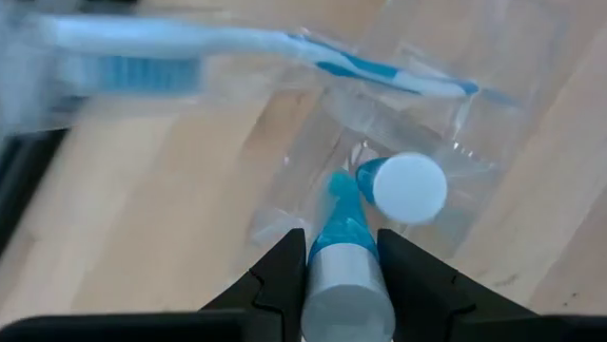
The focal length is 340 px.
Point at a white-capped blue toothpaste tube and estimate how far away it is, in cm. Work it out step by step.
Location: (407, 187)
Edge pixels: (396, 154), (409, 224)
Span in the image = √((409 - 396)² + (224 - 154)²) = 71 px
True span ≈ 2.1 cm
Distance from the camera = focal length × true span / span in the image = 340 × 2.1 / 71 = 10.1 cm
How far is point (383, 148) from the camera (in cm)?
19.2
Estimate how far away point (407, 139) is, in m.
0.19
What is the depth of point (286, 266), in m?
0.08
